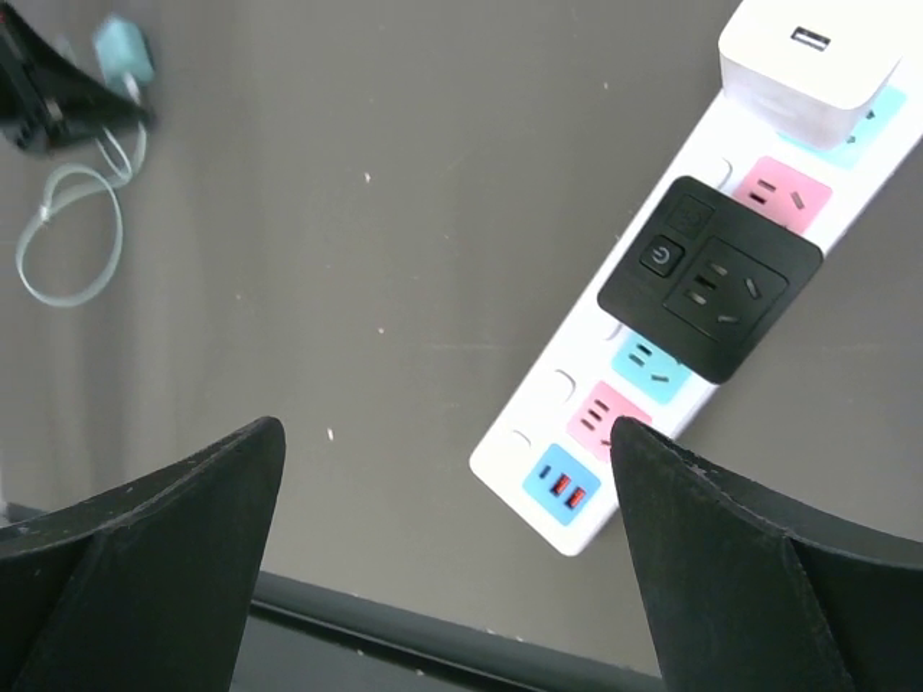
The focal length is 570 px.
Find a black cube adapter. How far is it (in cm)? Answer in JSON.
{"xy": [710, 273], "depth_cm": 20.4}
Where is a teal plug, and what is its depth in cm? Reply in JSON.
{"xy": [120, 43], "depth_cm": 49.0}
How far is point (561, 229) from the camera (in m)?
0.324
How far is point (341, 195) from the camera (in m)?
0.403
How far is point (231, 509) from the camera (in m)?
0.113
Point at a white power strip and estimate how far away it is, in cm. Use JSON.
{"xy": [597, 374], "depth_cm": 28.6}
